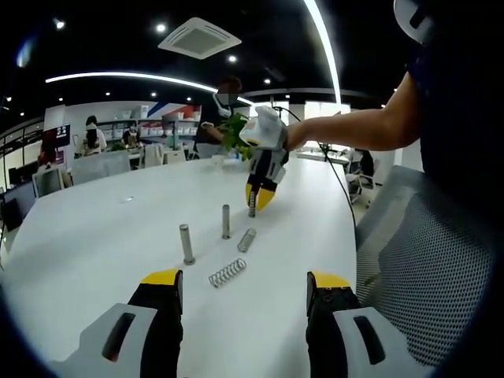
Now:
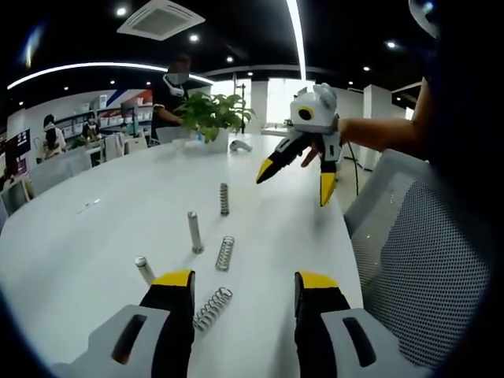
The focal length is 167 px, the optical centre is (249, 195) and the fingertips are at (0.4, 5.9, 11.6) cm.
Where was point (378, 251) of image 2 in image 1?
[379, 258]
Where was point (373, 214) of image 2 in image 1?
[380, 226]
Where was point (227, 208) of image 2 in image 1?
[254, 212]
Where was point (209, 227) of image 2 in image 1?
[236, 222]
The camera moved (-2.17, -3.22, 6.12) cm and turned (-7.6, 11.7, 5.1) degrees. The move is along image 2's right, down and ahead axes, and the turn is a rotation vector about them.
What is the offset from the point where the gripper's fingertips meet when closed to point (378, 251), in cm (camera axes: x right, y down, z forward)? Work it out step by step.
In image 1: (379, 258)
Lens distortion: significant, but it mostly cancels in the depth
Corrected for the turn = (379, 258) rotated by (7.6, -11.7, -5.1) degrees = (331, 219)
Disparity in x = 331 - 378 = -47 px
Pixels from centre = 331 - 249 = 82 px
Depth = (focal length * move right - pixels from centre * move ahead) / disparity = (167 * (-2.17) - 82 * 6.12) / (-47) = (-362.39 - 501.84) / (-47) = -864.23 / (-47) = 18.4 cm
Right of the camera ≈ 19.4 cm
Down from the camera ≈ 8.5 cm
From the fingertips = (right, down, depth) - fingertips = (19.4, 8.5, 18.4) - (0.4, 5.9, 11.6) = (19.0, 2.6, 6.8) cm
If I closed now, would that point be between the fingertips? no
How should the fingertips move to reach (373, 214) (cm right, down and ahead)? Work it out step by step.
In image 1: (380, 226)
Lens distortion: too large to triangulate
Estimated depth ≈ 23.8 cm
Right of the camera ≈ 22.5 cm
Down from the camera ≈ 3.5 cm
From the fingertips = (right, down, depth) - fingertips = (22.5, 3.5, 23.8) - (0.4, 5.9, 11.6) = (22.1, -2.4, 12.2) cm
If I closed now, would that point be between the fingertips? no
